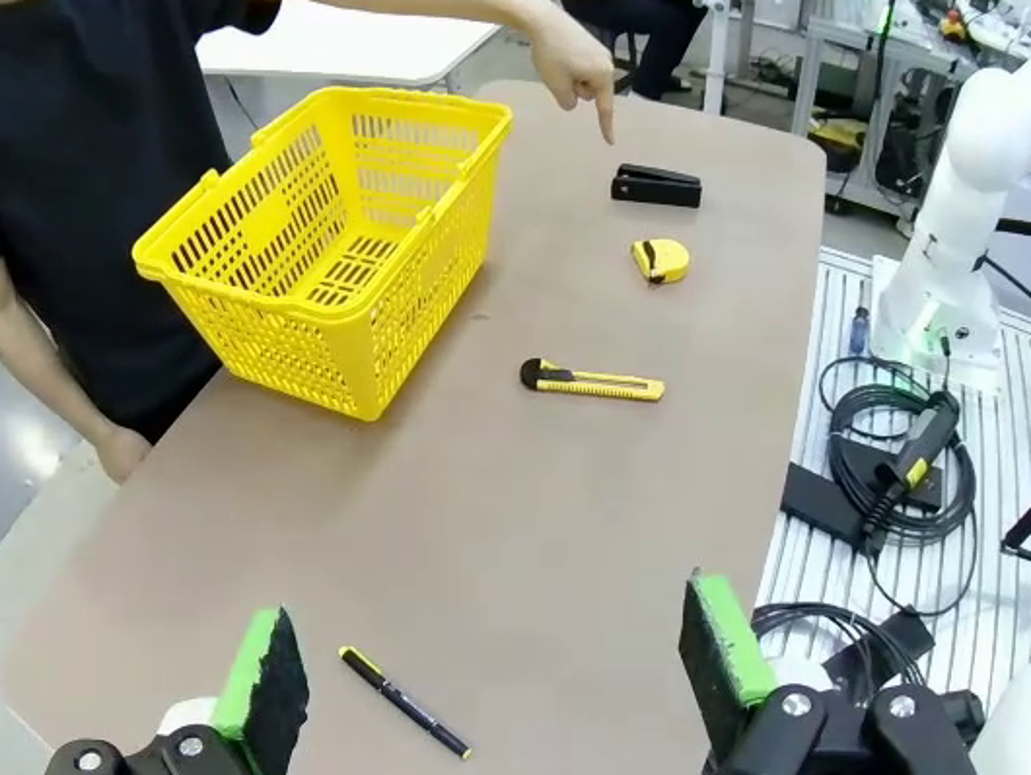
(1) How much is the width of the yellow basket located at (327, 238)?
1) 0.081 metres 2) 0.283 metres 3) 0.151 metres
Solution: 2)
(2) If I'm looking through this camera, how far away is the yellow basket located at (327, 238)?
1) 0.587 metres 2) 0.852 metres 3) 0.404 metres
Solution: 2)
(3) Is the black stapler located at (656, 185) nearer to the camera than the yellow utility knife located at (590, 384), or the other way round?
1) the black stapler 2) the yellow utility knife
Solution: 2)
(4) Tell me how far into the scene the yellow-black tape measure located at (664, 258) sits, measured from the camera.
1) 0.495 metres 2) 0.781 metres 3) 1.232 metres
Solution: 2)
